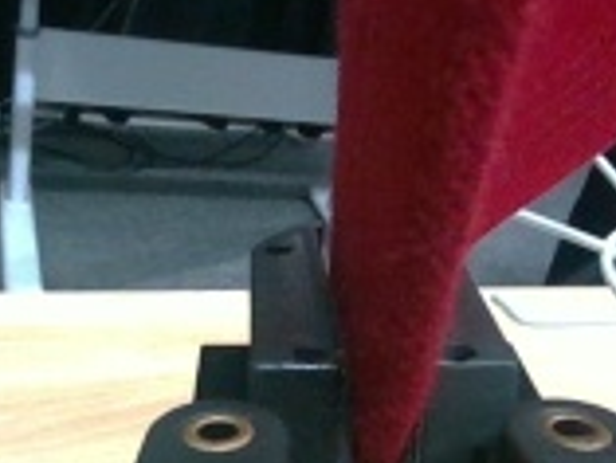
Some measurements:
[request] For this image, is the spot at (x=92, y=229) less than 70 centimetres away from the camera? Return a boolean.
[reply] false
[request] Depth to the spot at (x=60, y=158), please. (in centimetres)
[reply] Around 195.3 centimetres.
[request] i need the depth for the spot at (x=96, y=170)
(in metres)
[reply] Around 1.944 metres.
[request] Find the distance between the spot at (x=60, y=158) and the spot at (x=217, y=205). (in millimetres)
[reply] I'd say 382 millimetres.
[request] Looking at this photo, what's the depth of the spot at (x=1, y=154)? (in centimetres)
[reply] It's roughly 192.1 centimetres from the lens.
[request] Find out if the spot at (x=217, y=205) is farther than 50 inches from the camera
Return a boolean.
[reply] true
